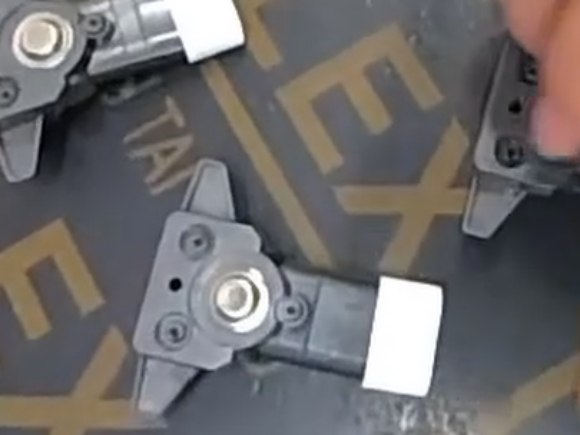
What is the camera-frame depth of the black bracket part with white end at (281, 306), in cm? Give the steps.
Opposite edges: (144, 293), (443, 291)
True size parallel to the image plane ~ 7.0 cm
Apparent size = sqrt((443 - 144)**2 + (293 - 291)**2) = 299 px
Focal length ~ 1120 px
Depth = focal length * true size / apparent size = 1120 * 7.0 / 299 = 26.2 cm
